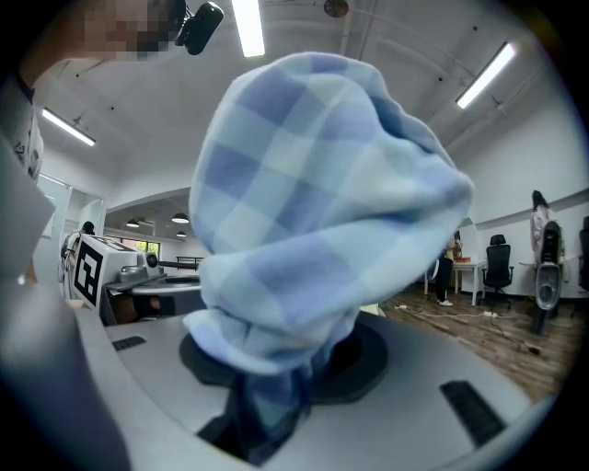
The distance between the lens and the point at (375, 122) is 4.6 cm.
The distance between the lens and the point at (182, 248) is 524.3 cm.
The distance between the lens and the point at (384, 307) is 210.9 cm.
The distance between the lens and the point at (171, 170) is 164.7 cm.
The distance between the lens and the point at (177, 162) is 166.0 cm.
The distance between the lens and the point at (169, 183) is 162.4 cm.
